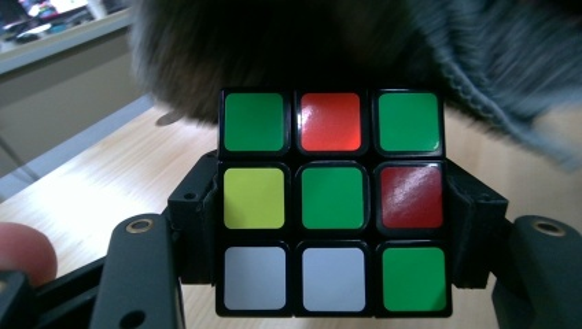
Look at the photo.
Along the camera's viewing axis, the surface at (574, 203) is 208 millimeters out.
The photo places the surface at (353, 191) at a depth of 80 millimeters.
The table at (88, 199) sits 351 millimeters from the camera.
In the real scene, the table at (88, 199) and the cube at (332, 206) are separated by 370 millimeters, point to point.
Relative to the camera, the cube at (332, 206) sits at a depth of 80 millimeters.
